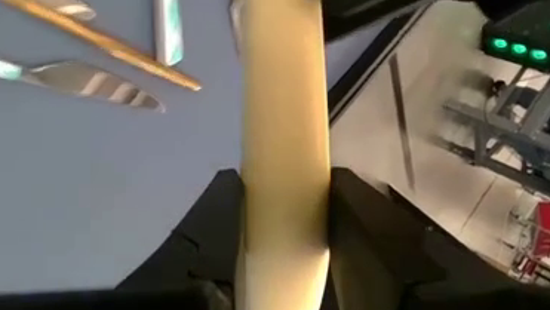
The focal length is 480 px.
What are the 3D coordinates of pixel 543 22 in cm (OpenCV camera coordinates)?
(167.6, -83.2, 312.9)

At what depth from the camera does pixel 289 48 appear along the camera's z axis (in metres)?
0.091

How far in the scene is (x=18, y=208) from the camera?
0.280 meters

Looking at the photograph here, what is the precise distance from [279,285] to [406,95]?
9.014 ft

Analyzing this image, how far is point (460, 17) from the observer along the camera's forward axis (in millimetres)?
2837

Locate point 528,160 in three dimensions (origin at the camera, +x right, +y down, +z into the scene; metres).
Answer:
(1.595, 0.030, 3.221)

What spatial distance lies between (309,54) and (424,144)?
10.951 feet

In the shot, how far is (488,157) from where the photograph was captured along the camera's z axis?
3.551m

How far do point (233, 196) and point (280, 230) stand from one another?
0.015 meters

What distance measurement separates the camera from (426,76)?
2.826m

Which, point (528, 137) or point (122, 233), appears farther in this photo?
point (528, 137)

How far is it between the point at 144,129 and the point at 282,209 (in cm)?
24.8

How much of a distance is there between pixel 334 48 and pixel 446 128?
3.214m

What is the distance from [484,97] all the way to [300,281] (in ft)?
13.190

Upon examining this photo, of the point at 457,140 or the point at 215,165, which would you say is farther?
the point at 457,140

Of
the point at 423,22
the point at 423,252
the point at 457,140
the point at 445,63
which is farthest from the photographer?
the point at 457,140

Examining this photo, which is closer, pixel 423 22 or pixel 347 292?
pixel 347 292

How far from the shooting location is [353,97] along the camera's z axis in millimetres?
495

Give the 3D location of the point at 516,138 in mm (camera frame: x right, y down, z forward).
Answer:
(1477, -107, 3115)

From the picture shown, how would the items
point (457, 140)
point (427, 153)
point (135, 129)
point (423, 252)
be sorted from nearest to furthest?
point (423, 252), point (135, 129), point (427, 153), point (457, 140)

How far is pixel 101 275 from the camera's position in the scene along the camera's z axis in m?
0.358

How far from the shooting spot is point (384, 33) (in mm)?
517

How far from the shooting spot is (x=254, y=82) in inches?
3.68
